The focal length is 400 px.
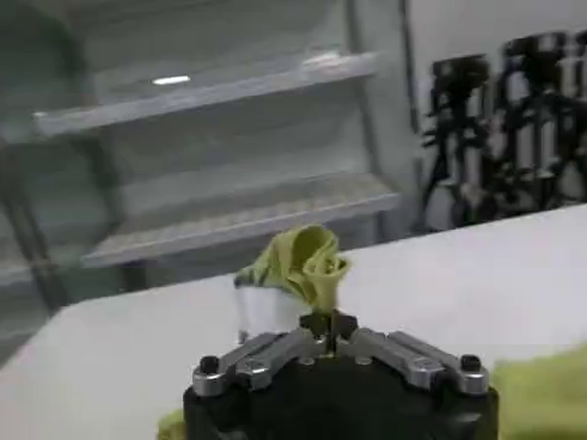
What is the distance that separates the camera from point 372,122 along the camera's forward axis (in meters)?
1.300

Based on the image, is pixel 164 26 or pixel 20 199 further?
pixel 164 26

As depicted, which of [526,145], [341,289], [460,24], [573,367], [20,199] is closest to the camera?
[573,367]

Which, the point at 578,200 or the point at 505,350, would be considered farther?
the point at 578,200

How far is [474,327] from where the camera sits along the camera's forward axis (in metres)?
0.401

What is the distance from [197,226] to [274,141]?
0.433 m

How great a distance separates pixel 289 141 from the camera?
138.5 centimetres

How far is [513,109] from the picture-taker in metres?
1.158

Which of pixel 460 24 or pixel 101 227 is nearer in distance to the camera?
pixel 101 227

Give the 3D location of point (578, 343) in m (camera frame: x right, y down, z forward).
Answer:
(0.259, 0.113, 0.348)

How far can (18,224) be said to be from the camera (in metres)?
0.943

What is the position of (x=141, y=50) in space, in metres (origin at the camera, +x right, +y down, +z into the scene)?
(-0.497, -0.554, 1.306)

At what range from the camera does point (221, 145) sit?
4.523ft

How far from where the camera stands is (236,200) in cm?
132.3

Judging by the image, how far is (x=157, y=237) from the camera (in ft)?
3.701

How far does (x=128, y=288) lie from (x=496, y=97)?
54.32 inches

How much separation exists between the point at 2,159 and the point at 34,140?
0.161 meters

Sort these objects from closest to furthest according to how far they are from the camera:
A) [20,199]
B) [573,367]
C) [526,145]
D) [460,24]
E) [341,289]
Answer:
[573,367] → [341,289] → [20,199] → [526,145] → [460,24]

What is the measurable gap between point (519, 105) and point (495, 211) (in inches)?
15.07

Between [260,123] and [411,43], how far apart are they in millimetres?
623

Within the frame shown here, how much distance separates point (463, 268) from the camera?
0.518 m

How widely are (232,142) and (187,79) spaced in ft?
0.839

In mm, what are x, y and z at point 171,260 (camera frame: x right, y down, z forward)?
(-444, 146, 1449)
